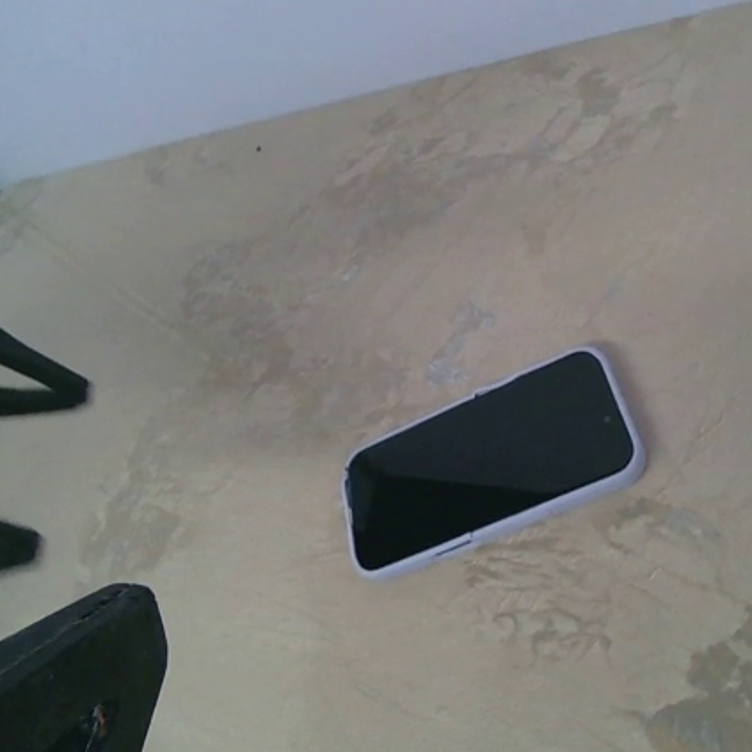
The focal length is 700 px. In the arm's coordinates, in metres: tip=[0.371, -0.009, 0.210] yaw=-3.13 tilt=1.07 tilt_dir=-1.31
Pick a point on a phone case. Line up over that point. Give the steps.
Phone case: at (635, 468)
Where the gripper would land: (708, 747)
Offset right in the picture ≈ -0.013 m
Offset up in the picture ≈ 0.110 m
Picture right, in the arm's axes = (cos(yaw), sin(yaw)) = (cos(-3.13), sin(-3.13)) = (-1.000, -0.012)
Picture up, in the arm's axes = (-sin(yaw), cos(yaw)) = (0.012, -1.000)
Move = offset right * picture right + offset up * picture up = -0.013 * (-1.000, -0.012) + 0.110 * (0.012, -1.000) = (0.014, -0.110) m
Goal = tip + move = (0.371, -0.009) + (0.014, -0.110) = (0.385, -0.119) m
Distance to move = sqrt(0.014^2 + (-0.110)^2) = 0.111 m
Lined up already (within 0.02 m)? 0.111 >= 0.02, so no
